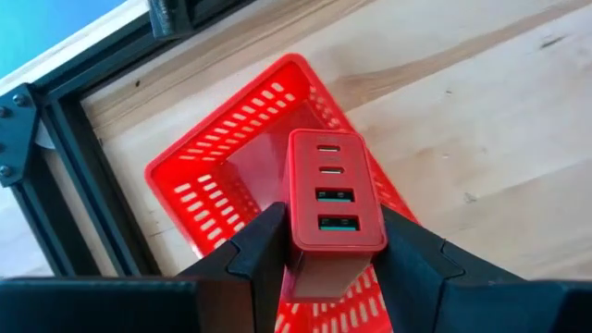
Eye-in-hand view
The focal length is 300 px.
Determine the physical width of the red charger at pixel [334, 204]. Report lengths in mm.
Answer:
28 millimetres
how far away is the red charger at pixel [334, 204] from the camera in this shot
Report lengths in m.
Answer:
0.09 metres
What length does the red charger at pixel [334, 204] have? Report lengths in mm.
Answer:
63 millimetres
